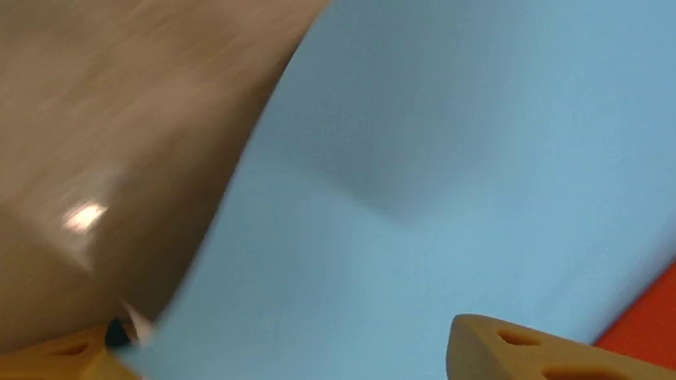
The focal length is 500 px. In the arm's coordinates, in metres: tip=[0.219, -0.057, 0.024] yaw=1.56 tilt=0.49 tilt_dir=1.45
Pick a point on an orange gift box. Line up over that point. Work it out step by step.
Orange gift box: at (665, 302)
Going straight down, the gripper lands at: (260, 295)
Error right in the image ≈ 0.168 m
Error up in the image ≈ -0.069 m
Image right, in the arm's axes = (cos(yaw), sin(yaw)) = (cos(1.56), sin(1.56)) = (0.011, 1.000)
Image up, in the arm's axes = (-sin(yaw), cos(yaw)) = (-1.000, 0.011)
Move = error right × image right + error up × image up = 0.168 × (0.011, 1.000) + (-0.069) × (-1.000, 0.011) = (0.071, 0.167) m
New position = tip + move = (0.219, -0.057) + (0.071, 0.167) = (0.290, 0.110) m
Distance to move = √(0.071² + 0.167²) = 0.181 m
Already lined up (within 0.02 m)? 0.181 ≥ 0.02, so no
